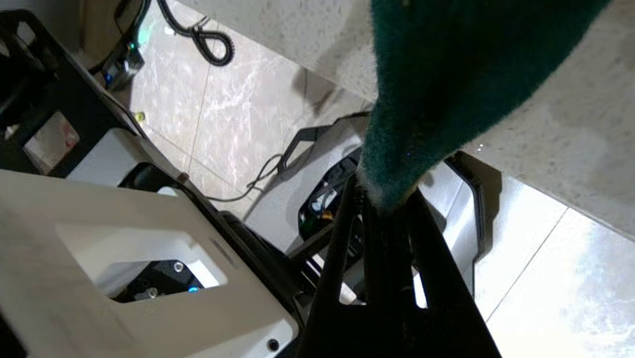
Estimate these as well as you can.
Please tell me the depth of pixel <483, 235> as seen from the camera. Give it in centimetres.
About 103.3 cm.
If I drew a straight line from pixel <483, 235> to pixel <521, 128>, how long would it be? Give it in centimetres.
About 89.2 cm.
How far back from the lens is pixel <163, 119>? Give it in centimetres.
About 161.0 cm.
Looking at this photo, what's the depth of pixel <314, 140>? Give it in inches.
About 41.4 in.
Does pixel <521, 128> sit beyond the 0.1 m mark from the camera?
Yes.
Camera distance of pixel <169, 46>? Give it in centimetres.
About 152.0 cm.
